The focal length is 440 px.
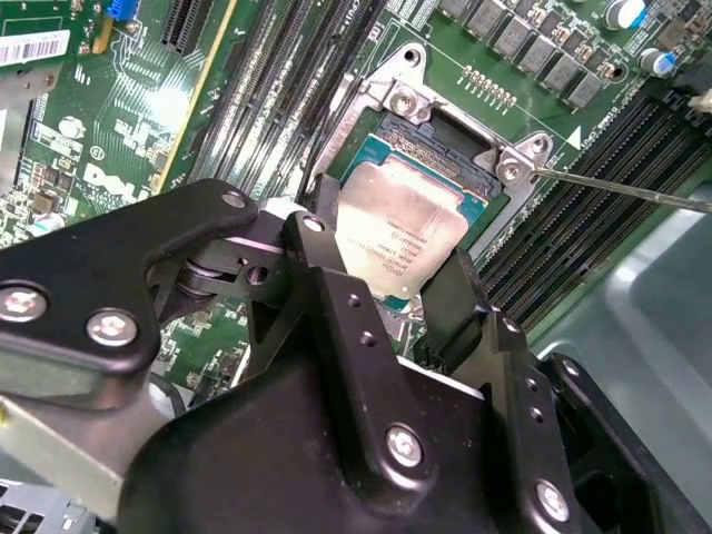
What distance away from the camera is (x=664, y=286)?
16.7cm

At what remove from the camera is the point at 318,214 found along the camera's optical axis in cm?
12.7

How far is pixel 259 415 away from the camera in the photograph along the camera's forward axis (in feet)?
0.210

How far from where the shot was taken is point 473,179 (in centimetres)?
16.4

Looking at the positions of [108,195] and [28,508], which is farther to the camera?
[28,508]

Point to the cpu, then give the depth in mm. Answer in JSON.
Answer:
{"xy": [403, 223], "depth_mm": 149}

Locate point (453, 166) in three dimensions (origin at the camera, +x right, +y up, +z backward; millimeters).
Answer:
(36, 36, -162)

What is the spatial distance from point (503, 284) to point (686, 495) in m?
0.092

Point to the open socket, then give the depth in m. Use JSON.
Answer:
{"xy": [444, 131], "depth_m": 0.158}

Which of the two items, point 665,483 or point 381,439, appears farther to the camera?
point 665,483

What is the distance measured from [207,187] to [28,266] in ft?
0.159

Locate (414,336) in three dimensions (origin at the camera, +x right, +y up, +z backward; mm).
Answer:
(28, -34, -208)

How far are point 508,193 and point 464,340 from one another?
0.069 m

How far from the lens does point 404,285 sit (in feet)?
0.533

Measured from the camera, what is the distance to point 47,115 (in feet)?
0.520

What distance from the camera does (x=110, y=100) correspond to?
0.155m

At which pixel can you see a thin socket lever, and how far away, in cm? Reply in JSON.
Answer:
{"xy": [626, 189], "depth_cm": 12.3}

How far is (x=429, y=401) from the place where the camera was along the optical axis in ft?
0.279

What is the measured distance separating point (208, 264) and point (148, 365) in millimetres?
42
